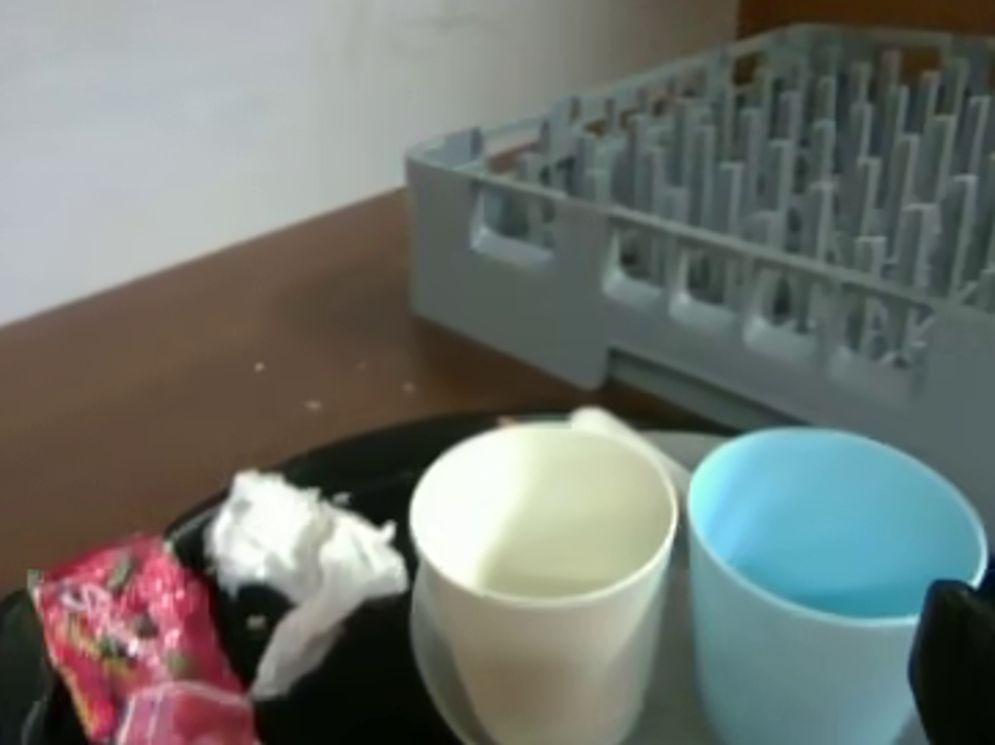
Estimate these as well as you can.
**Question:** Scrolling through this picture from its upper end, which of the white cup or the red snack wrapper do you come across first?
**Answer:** The white cup.

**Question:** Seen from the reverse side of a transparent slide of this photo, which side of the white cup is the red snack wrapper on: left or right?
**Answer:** Right.

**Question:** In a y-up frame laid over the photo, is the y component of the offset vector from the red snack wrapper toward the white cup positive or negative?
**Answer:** Positive.

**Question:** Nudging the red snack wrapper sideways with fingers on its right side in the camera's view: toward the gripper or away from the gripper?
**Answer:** Away from the gripper.

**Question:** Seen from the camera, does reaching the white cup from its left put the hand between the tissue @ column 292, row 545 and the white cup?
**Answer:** Yes.

